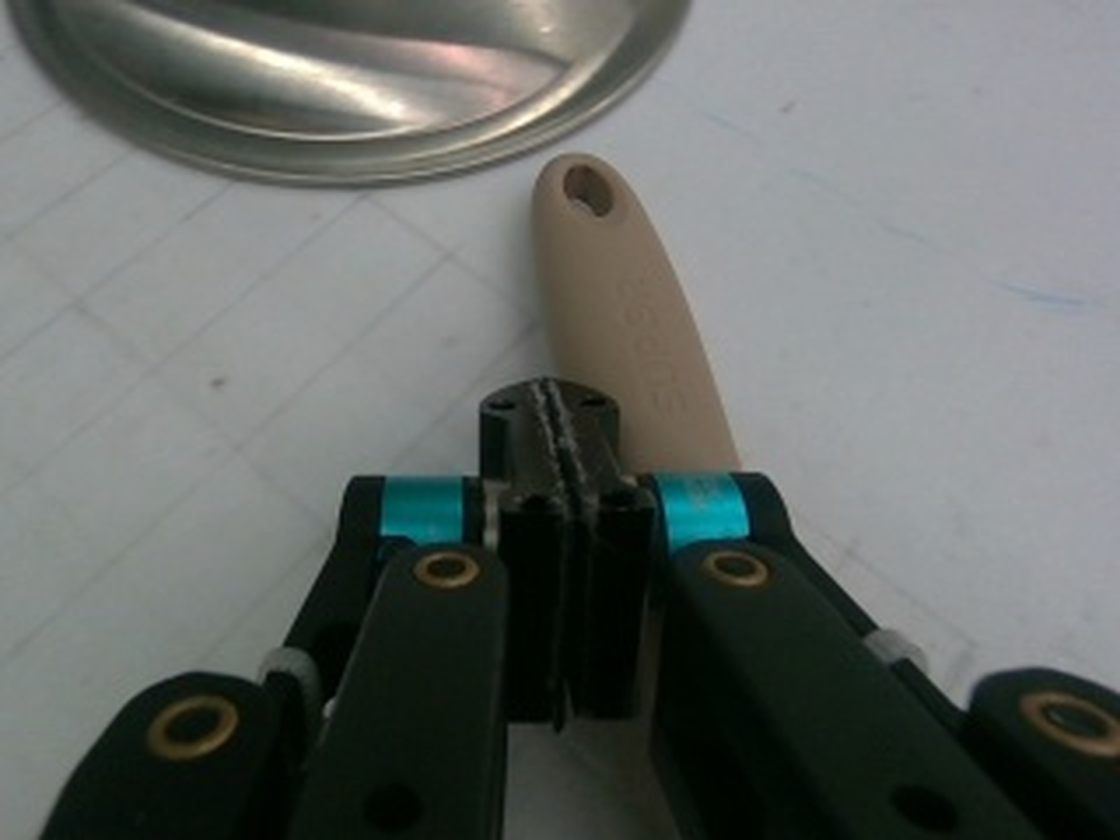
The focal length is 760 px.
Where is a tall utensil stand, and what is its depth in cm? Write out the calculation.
Location: (351, 68)
Edge pixels: (64, 92), (628, 92)
Span in the image = 628 - 64 = 564 px
True span: about 10.7 cm
Depth = focal length * true span / span in the image = 760 * 10.7 / 564 = 14.4 cm
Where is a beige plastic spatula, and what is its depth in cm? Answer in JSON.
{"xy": [631, 299], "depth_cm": 9.7}
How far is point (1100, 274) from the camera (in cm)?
13.4
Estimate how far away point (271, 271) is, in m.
0.128
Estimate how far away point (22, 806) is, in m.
0.094
